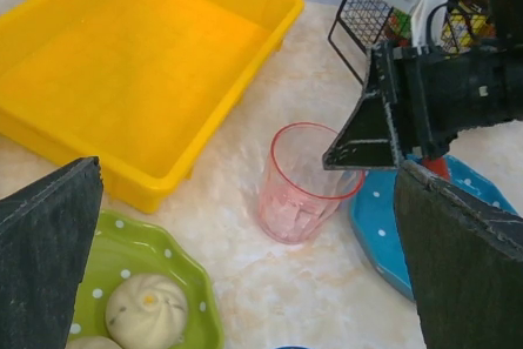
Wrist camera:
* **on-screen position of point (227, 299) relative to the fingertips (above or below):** below
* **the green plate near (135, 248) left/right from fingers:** 8.8 centimeters left
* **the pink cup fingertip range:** 27.4 centimeters
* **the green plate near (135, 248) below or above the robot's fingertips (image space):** below
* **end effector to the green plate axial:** 10.1 centimeters
